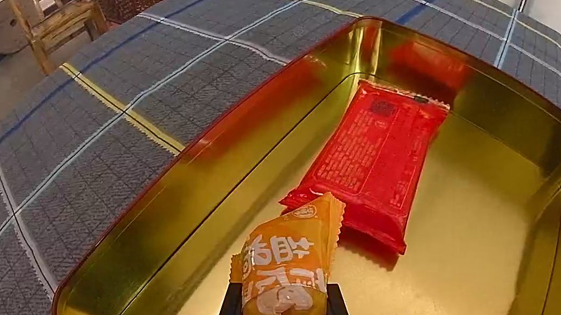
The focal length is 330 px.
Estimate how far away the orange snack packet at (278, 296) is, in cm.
10.1
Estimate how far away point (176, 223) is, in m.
0.14
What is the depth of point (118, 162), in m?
0.19
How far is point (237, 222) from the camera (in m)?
0.17
